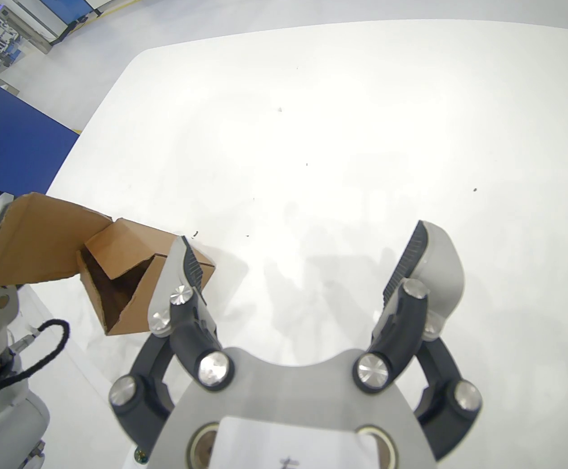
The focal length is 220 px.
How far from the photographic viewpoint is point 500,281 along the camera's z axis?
0.165 meters

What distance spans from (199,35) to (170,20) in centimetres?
79.2

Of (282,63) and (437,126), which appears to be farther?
(282,63)

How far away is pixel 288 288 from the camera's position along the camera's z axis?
0.222m

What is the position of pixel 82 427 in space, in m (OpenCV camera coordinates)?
(-0.252, 0.241, 0.249)

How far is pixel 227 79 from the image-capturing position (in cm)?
36.0

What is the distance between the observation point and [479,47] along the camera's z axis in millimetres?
223

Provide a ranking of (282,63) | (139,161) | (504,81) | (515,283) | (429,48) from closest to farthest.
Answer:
(515,283), (504,81), (429,48), (282,63), (139,161)

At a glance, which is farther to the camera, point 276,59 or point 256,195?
point 276,59

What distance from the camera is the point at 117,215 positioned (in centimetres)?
34.7

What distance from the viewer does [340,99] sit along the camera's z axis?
269 mm

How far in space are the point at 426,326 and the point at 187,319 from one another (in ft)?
0.278

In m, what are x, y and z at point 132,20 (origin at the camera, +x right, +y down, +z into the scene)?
(-1.989, -2.784, 2.509)

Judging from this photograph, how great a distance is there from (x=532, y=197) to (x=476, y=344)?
13.9 cm

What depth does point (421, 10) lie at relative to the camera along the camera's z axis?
3.614ft

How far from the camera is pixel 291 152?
0.270 meters

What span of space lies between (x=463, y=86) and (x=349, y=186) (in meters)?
0.174

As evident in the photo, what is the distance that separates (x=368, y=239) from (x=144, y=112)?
489mm

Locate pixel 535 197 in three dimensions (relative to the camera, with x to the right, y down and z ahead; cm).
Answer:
(22.4, -3.2, 17.0)

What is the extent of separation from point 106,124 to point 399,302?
64.1 cm

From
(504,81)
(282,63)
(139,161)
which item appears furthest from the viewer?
(139,161)

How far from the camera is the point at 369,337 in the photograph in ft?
0.611

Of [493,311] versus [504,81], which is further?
[504,81]
